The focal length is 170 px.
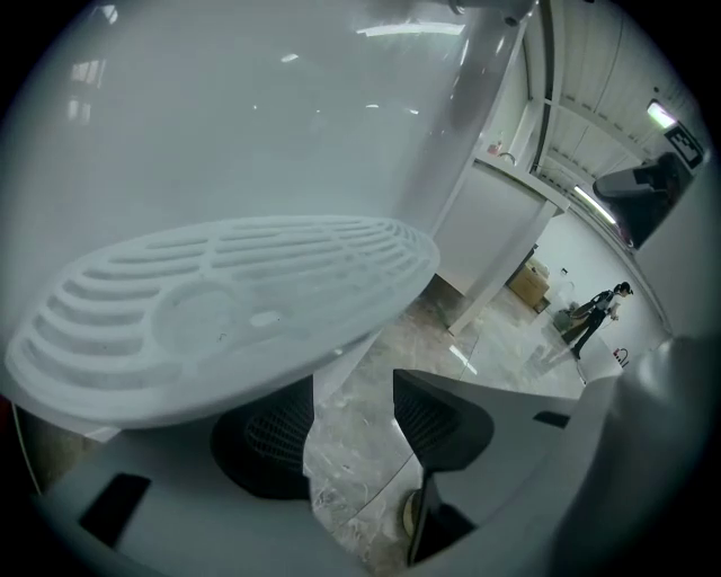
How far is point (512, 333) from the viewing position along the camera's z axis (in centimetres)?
106.9

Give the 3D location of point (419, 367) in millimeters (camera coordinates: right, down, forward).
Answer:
(230, 299, 586)

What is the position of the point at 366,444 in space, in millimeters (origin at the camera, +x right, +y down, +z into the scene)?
(20, 387, 334)

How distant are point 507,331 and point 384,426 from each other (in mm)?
1279

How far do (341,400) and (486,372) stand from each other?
2.376ft

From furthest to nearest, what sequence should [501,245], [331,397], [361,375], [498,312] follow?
[498,312]
[501,245]
[361,375]
[331,397]

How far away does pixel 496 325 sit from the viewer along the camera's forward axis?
1075 millimetres

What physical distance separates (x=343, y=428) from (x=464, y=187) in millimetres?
997

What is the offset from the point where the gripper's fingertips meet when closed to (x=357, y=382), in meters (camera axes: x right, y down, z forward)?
(-0.010, 0.226, 0.357)

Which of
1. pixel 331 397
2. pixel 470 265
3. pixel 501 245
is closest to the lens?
pixel 331 397

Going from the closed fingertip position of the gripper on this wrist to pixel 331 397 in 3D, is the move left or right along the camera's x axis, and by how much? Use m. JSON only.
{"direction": "left", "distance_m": 0.079}

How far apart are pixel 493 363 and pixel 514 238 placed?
65.0 cm

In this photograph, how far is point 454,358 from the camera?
67.8 centimetres

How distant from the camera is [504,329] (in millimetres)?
1063

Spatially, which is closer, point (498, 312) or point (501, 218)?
point (501, 218)

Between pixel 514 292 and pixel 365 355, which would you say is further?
pixel 514 292

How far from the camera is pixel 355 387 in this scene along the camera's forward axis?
1.486 ft

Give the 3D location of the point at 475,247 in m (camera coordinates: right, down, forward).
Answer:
(0.535, -0.188, 0.674)

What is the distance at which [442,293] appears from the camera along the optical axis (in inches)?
42.70

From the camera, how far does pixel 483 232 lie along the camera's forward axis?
2.077 ft

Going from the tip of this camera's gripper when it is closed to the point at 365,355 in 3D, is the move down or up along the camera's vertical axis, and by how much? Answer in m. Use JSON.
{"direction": "down", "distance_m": 0.175}

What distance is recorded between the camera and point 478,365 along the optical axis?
689mm

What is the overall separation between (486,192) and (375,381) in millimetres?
866

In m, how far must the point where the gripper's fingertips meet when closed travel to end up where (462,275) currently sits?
0.82

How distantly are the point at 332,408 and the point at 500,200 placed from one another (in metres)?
0.96

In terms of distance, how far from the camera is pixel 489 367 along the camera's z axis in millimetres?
696

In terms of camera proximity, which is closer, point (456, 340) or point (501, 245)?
point (501, 245)
